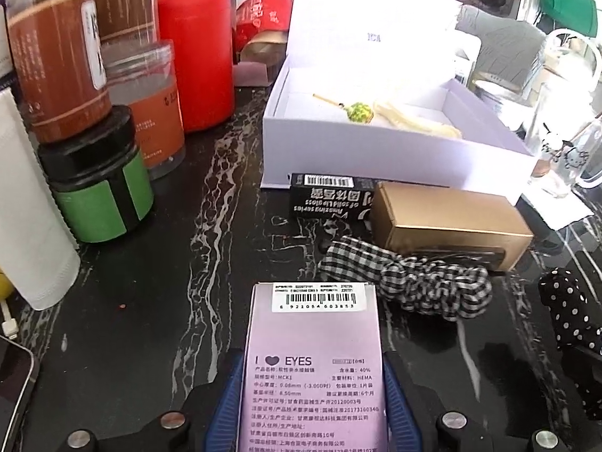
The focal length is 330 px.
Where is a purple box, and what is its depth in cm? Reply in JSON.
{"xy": [312, 437], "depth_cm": 9.7}
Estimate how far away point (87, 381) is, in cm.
13.8
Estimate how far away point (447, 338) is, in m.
0.17
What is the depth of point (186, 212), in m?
0.23
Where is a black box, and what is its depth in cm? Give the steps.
Location: (315, 193)
Edges: (331, 218), (333, 176)
Size in the image = sqrt((333 - 331)**2 + (218 - 176)**2) = 42 px
True size ~ 2.9 cm
Distance = focal length * true size / size in the image = 330 * 2.9 / 42 = 22.8 cm
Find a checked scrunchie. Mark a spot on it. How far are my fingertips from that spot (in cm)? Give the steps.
Where the fingertips would meet: at (308, 357), depth ~ 13.1 cm
Checked scrunchie: at (431, 287), depth ~ 16.3 cm
Forward = object depth - fingertip depth = 16.3 - 13.1 = 3.2 cm
Right of the fingertips ~ 6.4 cm
Down from the fingertips ~ -2.6 cm
Straight-line distance = sqrt(forward**2 + right**2 + down**2) = sqrt(3.2**2 + 6.4**2 + (-2.6)**2) = 7.6 cm
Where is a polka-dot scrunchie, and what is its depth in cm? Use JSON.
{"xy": [561, 292], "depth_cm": 13.5}
